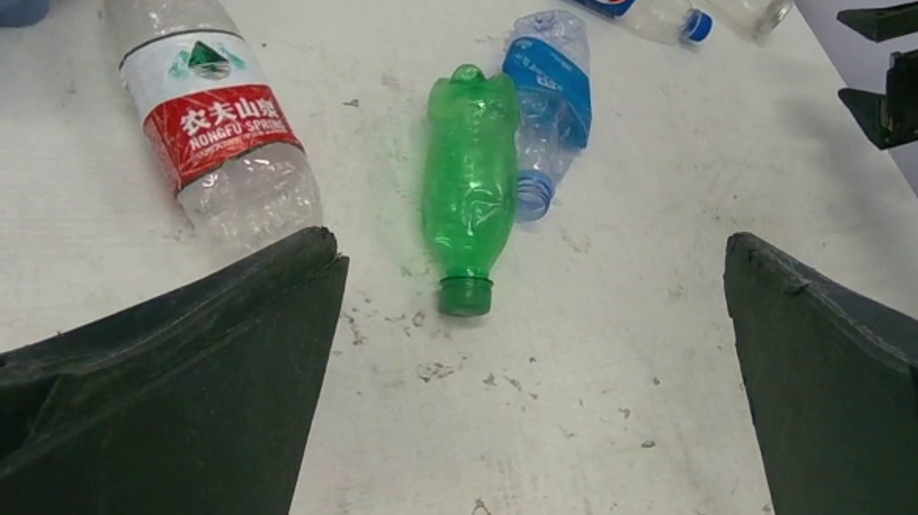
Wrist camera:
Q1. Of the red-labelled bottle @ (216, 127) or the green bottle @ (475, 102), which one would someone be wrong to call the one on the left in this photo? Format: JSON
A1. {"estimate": "the green bottle"}

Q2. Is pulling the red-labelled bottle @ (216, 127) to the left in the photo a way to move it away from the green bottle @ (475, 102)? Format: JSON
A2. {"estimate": "yes"}

